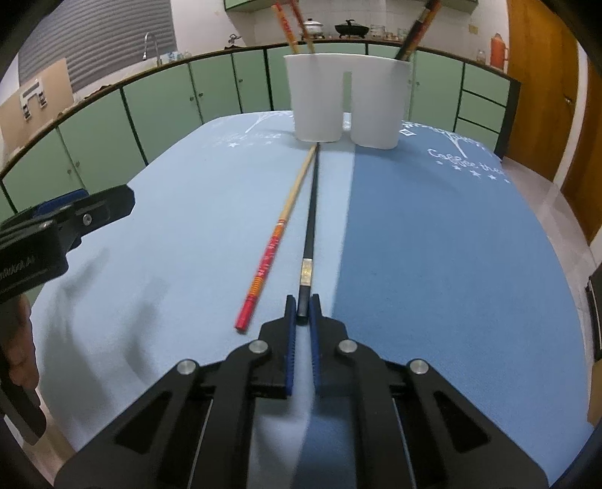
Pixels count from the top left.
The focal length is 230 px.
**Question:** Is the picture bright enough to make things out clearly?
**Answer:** Yes, the room is evenly lit and the objects are easy to see, though the far background is a little soft.

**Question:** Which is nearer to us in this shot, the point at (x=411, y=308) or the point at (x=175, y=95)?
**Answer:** point at (x=411, y=308)

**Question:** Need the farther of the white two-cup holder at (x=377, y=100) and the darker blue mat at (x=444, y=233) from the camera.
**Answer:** white two-cup holder

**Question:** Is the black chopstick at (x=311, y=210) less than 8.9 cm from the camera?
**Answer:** No

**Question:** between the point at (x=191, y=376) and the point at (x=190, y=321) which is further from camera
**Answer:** point at (x=190, y=321)

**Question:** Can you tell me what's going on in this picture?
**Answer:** A black gripper is positioned around a dark chopstick lying beside a red and tan one on a blue table covering, with white cups holding more sticks behind them and green kitchen cabinets in the background.

